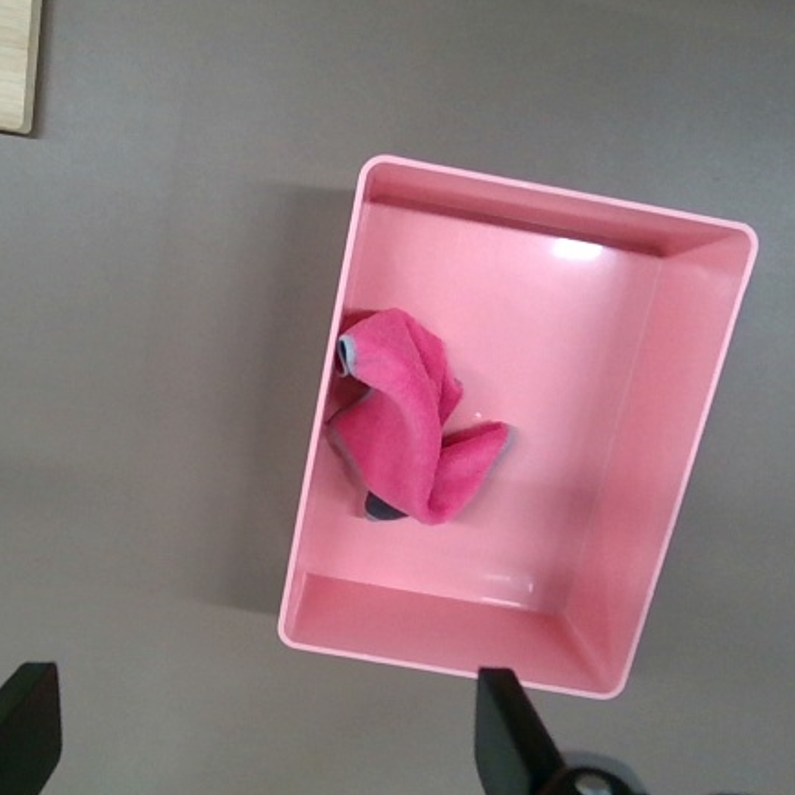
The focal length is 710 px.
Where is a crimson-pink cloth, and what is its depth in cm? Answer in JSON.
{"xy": [429, 475], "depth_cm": 50.1}
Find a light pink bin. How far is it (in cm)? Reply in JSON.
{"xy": [583, 310], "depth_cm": 52.1}
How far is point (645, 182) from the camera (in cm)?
50.2
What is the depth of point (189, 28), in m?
0.487
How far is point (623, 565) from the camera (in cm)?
49.8
